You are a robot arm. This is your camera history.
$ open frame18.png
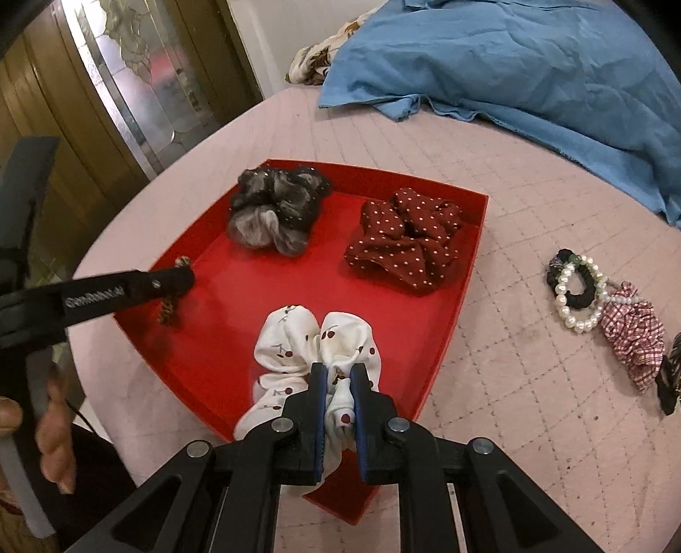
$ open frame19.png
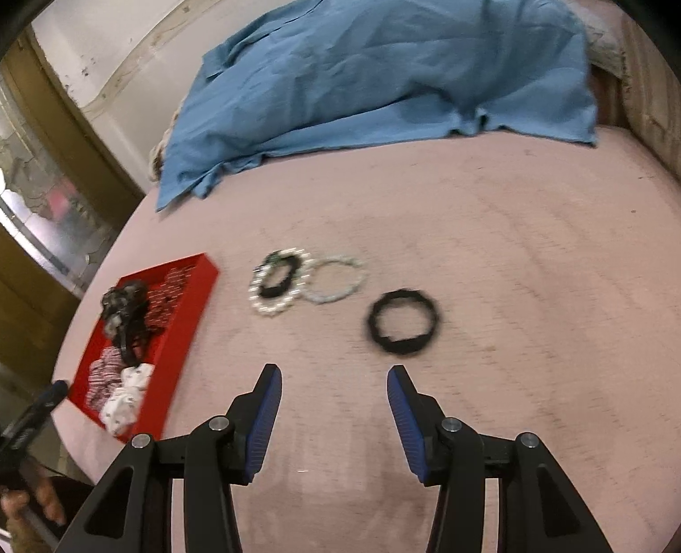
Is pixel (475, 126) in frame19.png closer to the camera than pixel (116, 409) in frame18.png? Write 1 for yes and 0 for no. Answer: 0
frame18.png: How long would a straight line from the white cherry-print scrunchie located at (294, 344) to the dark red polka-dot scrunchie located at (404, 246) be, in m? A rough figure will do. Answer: 0.10m
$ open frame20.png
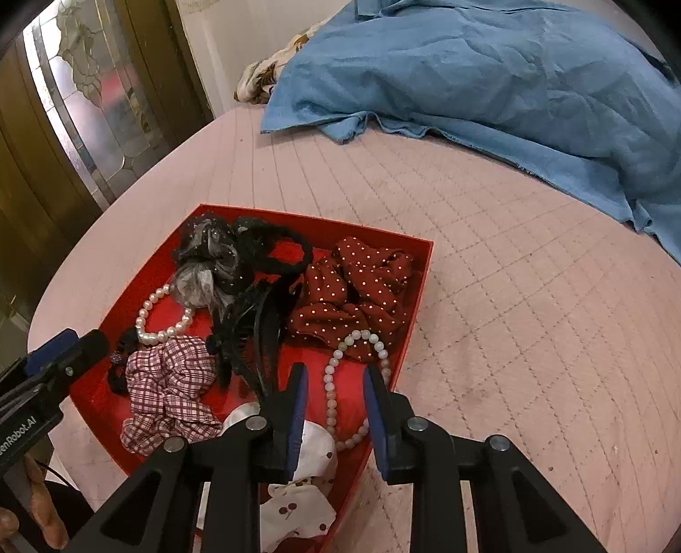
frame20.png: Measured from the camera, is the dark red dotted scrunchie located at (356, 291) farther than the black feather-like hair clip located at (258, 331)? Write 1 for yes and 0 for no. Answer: 1
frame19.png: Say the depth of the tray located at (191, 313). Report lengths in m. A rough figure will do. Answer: 0.27m
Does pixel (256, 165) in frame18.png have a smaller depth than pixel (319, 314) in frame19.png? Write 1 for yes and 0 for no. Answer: 0
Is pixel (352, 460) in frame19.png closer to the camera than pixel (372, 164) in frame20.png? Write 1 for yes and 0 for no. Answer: 1
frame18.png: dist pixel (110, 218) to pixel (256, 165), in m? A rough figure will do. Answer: 0.70m
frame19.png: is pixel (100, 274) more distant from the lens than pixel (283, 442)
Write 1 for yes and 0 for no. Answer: 1
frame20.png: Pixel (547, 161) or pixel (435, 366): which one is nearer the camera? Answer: pixel (435, 366)
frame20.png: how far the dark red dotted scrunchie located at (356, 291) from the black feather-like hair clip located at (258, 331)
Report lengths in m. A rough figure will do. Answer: 0.07m
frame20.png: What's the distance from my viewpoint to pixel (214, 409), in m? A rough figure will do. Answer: 0.15m
